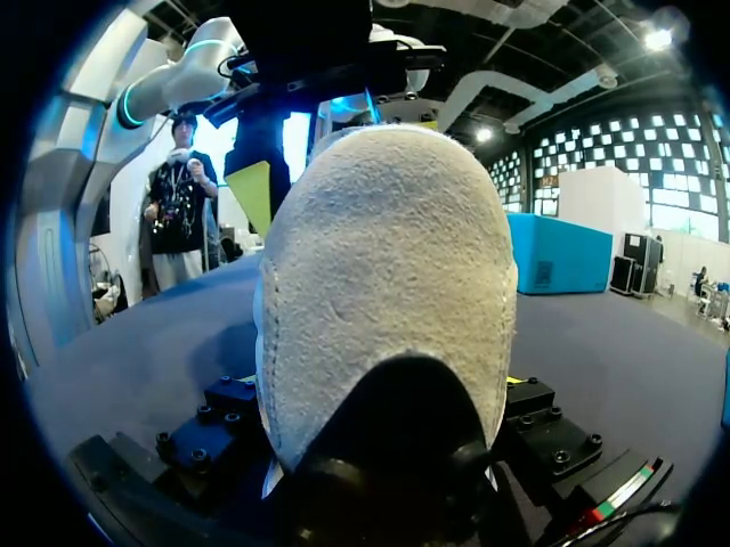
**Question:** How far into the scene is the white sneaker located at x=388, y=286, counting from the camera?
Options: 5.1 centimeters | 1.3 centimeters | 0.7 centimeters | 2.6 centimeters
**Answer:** 5.1 centimeters

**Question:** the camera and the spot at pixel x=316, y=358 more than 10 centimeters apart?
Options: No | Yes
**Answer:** No

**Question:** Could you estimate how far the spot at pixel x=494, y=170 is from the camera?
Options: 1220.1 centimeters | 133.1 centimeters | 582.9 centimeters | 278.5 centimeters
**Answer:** 582.9 centimeters

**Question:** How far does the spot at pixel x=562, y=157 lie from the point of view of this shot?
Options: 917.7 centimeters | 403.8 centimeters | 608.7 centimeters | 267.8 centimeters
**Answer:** 403.8 centimeters

